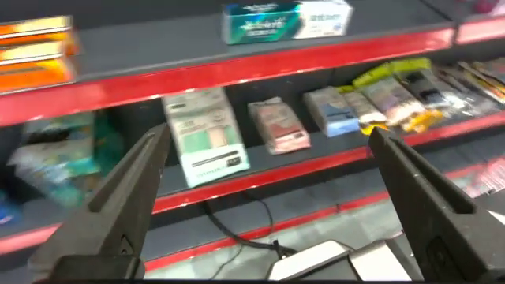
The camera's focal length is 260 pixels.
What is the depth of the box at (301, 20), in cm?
43.7
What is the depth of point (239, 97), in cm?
86.8
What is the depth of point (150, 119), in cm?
83.5
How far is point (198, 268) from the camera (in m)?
1.066
